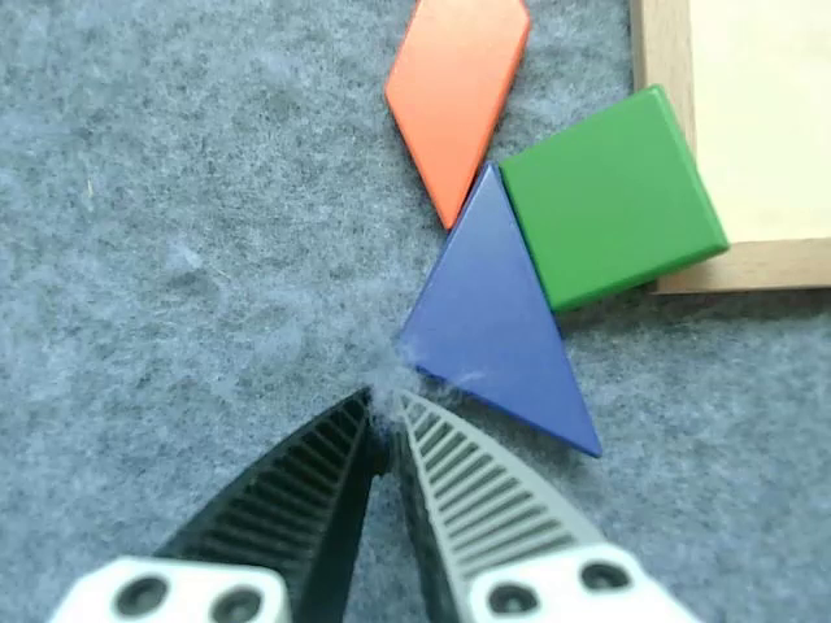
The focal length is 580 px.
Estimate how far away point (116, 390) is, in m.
0.137
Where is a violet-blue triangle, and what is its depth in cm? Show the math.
Location: (501, 325)
Opposite edges: (406, 360), (548, 307)
Apparent span = √((548 − 406)² + (360 − 307)²) = 152 px
Actual span ≈ 3.1 cm
Distance = focal length × actual span ÷ apparent span = 580 × 3.1 ÷ 152 = 11.8 cm
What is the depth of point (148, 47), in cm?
14.0
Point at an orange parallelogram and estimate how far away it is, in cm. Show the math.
Location: (456, 91)
Opposite edges: (389, 77), (498, 119)
Apparent span = √((498 − 389)² + (119 − 77)²) = 117 px
Actual span ≈ 2.5 cm
Distance = focal length × actual span ÷ apparent span = 580 × 2.5 ÷ 117 = 12.4 cm
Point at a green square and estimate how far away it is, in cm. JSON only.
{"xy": [610, 195], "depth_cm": 11.4}
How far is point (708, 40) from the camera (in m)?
0.128
